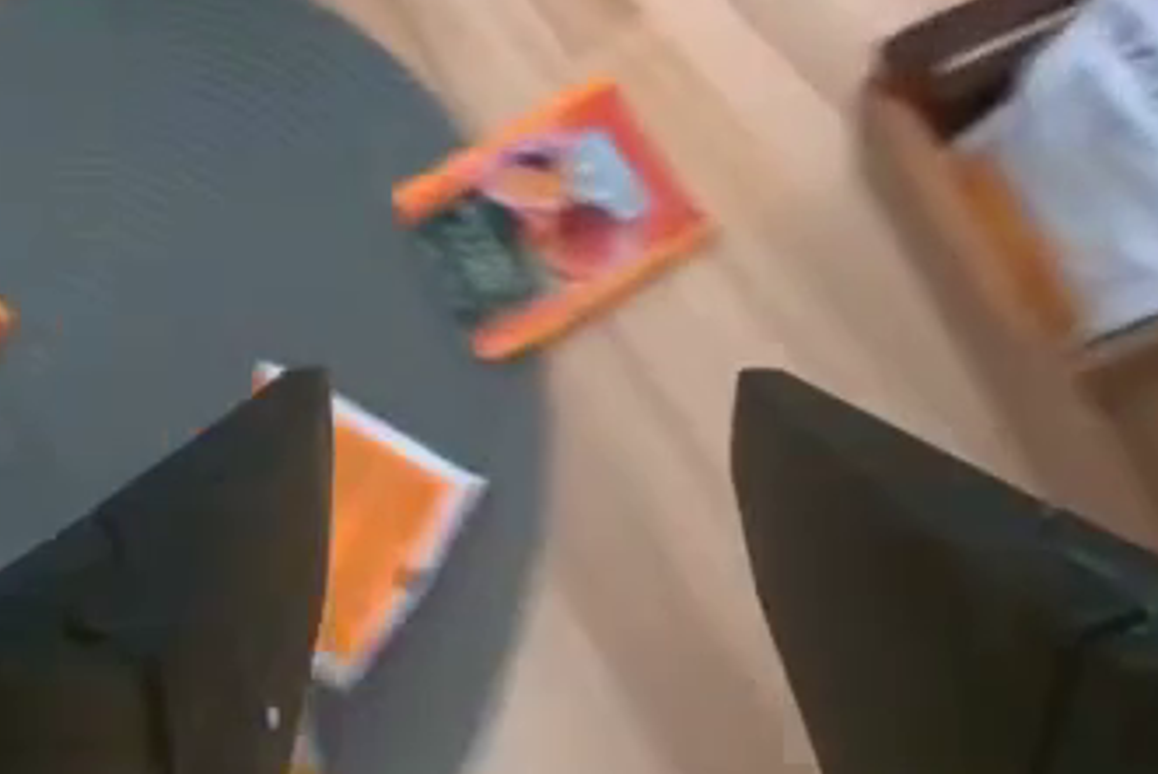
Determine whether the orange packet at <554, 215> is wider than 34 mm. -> yep
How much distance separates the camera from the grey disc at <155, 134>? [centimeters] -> 39.9
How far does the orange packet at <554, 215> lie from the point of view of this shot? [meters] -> 0.339
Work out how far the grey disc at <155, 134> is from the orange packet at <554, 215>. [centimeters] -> 14.9
